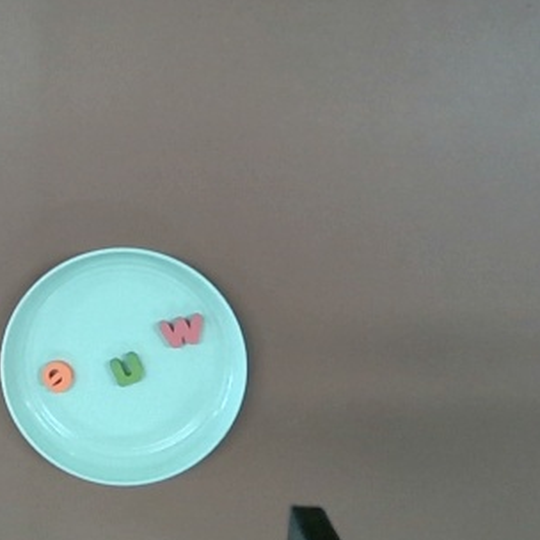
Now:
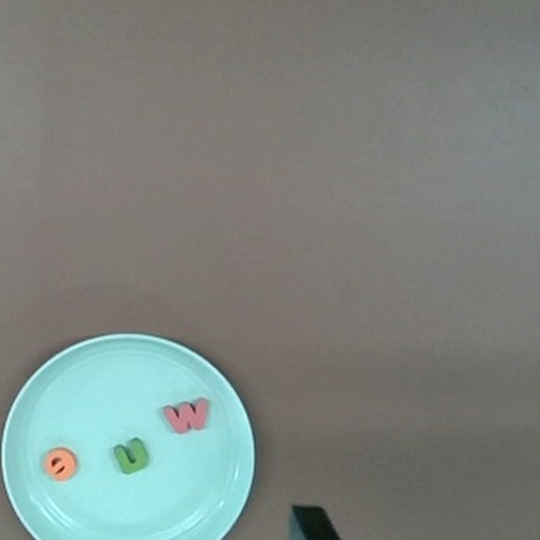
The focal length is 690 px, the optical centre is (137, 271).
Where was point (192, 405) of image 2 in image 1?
[187, 321]
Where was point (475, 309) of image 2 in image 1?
[468, 230]
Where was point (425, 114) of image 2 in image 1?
[426, 32]
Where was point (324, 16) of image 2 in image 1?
out of view
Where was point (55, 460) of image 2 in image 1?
[53, 373]
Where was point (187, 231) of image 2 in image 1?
[185, 148]
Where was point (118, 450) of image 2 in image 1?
[114, 363]
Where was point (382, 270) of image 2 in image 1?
[378, 190]
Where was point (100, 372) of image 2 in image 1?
[97, 286]
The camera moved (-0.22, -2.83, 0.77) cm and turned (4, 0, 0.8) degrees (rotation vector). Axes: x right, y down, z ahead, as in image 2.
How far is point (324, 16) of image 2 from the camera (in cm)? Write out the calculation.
Same point in image 1: out of view, so can't triangulate
Depth by eye ≈ 52.6 cm
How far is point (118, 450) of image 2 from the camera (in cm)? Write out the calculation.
Same point in image 1: (114, 363)
Lens distortion: small
Corrected for the turn = (114, 363) rotated by (-4, 0, -0.8) degrees = (115, 413)
Disparity in y = 413 - 450 = -37 px
Pixels from centre = 413 - 271 = 142 px
Depth = (focal length · move down - pixels from centre · move ahead) / disparity = (690 · (-2.83) - 142 · 0.77) / (-37) = (-1952.7 - 109.34) / (-37) = -2062.04 / (-37) = 55.7 cm
